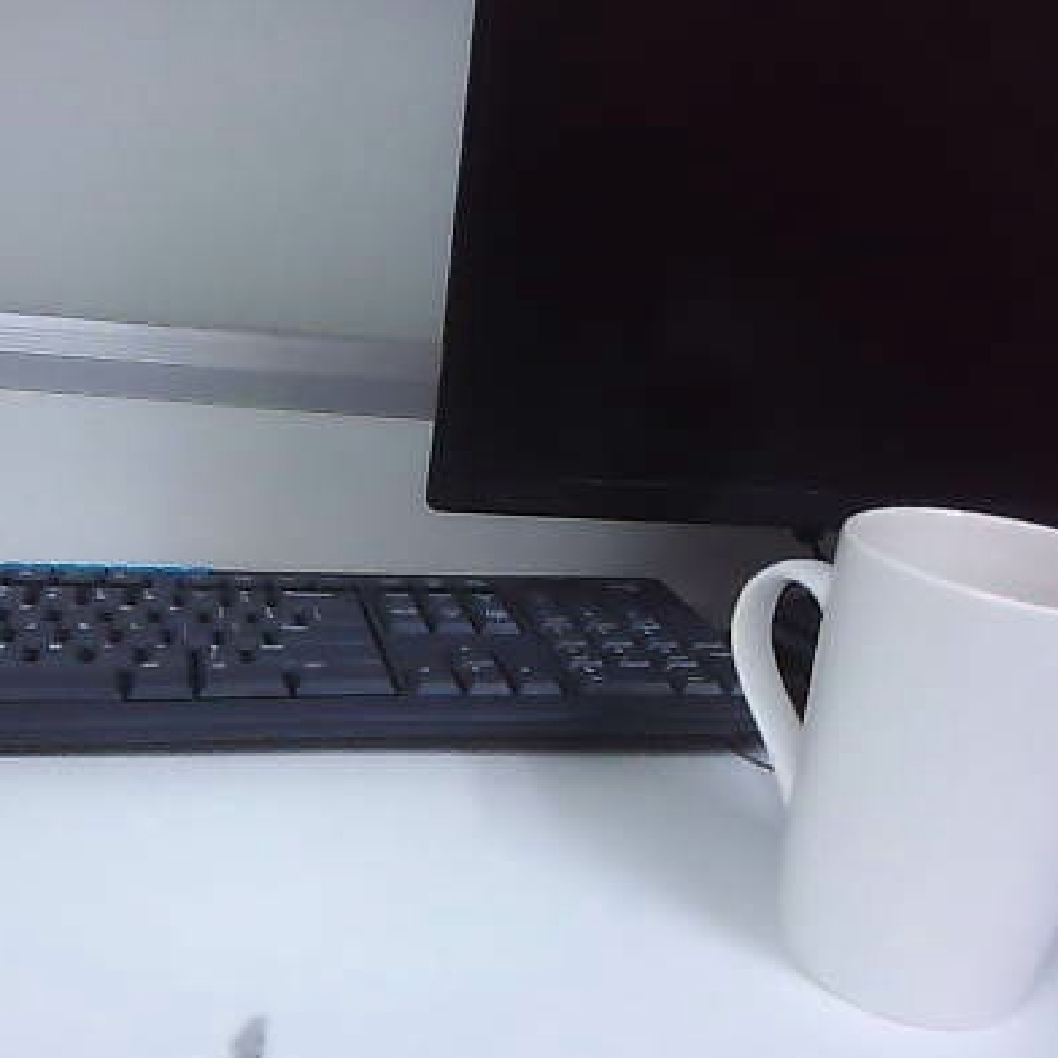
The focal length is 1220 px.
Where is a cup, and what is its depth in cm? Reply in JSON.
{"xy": [951, 775], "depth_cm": 30.2}
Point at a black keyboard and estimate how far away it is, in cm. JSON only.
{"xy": [130, 649], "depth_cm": 44.5}
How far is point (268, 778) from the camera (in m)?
0.42
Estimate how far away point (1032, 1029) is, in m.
0.33
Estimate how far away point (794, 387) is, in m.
0.45
